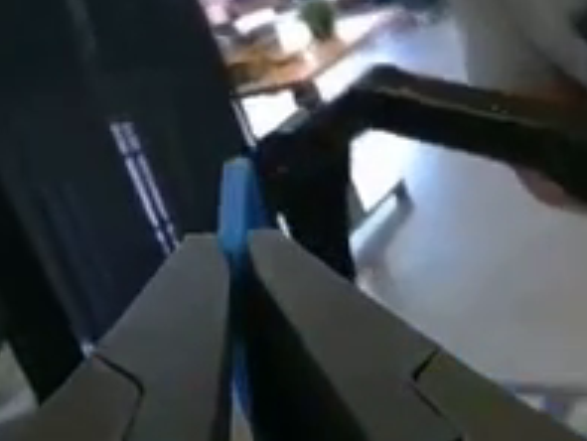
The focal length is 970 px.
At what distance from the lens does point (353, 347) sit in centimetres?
7.9

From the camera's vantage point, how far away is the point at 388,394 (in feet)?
0.235

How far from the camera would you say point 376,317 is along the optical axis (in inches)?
3.34

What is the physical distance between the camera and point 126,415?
0.216 ft

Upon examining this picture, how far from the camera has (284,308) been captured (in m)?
0.087

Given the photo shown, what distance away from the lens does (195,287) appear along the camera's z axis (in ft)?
0.295

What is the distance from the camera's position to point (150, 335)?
7.9 cm

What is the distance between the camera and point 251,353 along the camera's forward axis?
0.311 ft
